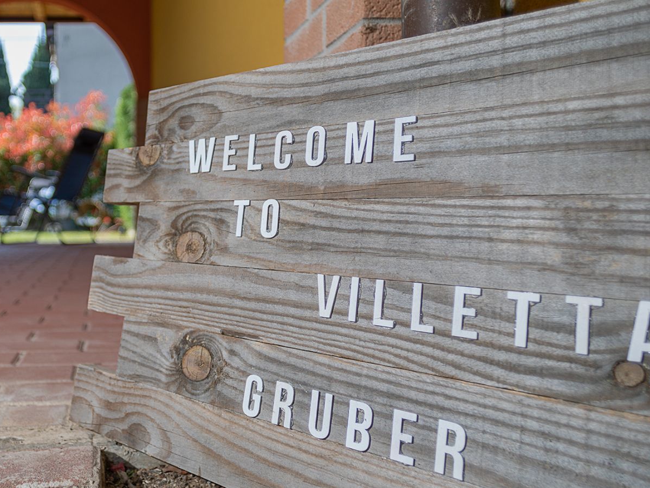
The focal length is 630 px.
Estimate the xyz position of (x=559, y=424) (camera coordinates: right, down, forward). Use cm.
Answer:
(25, 19, 67)

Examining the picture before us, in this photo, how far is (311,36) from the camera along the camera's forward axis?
5.57ft

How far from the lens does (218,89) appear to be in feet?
3.50

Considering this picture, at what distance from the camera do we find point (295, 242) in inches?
36.2

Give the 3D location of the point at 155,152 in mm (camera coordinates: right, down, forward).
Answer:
(-311, -167, 1153)

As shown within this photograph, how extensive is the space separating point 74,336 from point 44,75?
87.7 ft

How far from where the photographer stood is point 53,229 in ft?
28.9

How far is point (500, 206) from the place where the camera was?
736 millimetres

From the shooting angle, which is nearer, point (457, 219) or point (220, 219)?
point (457, 219)

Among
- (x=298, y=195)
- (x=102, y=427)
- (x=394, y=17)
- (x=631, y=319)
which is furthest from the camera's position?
(x=394, y=17)

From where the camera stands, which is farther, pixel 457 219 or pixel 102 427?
pixel 102 427

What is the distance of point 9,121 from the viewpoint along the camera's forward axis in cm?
1270

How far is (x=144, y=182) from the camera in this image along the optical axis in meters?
1.16

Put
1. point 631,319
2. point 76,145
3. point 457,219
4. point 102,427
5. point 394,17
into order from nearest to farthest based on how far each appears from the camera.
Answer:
point 631,319
point 457,219
point 102,427
point 394,17
point 76,145

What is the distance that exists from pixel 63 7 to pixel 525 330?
963 centimetres

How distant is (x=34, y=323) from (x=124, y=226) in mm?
9916

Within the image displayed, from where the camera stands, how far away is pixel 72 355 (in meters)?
1.85

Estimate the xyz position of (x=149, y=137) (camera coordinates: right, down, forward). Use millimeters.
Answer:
(-328, -199, 1179)

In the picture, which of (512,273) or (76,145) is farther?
(76,145)

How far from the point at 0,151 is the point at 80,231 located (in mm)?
2102

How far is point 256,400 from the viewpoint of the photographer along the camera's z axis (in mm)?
946

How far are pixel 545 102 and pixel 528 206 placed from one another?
0.12 meters

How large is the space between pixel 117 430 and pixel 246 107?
2.07ft
